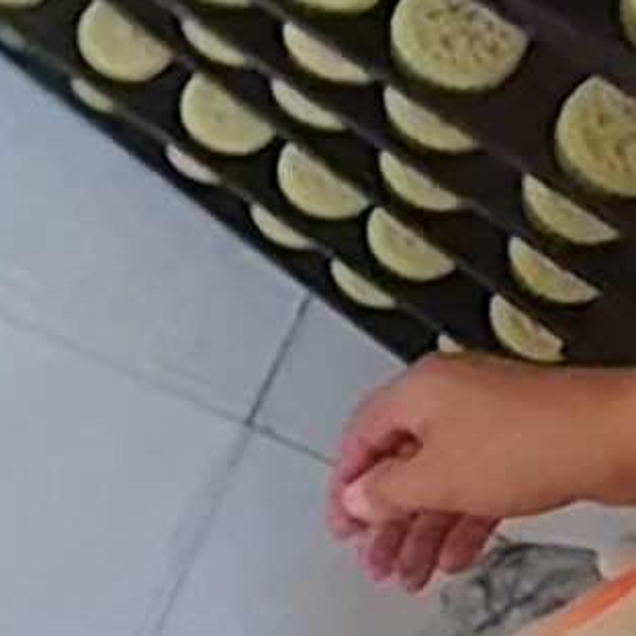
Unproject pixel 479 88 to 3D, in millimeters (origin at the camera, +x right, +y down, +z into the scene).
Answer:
(85, -122, 869)

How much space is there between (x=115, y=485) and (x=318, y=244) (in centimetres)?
37.1

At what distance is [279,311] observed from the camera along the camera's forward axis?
1.393 m

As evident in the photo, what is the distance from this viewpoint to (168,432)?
4.629 feet

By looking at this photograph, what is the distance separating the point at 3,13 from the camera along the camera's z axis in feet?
3.864

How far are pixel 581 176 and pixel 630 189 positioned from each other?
0.089 feet

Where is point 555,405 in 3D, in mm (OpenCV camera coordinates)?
(76, 28, 533)

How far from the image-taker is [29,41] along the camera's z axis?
1186mm

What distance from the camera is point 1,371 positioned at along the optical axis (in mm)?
1420

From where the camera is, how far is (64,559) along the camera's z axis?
1.409 m

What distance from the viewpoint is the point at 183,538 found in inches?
55.37

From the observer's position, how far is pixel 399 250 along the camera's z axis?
112.5cm

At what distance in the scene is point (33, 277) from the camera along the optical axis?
1.418m

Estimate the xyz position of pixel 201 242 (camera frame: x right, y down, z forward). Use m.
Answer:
(-0.102, -0.066, 1.398)
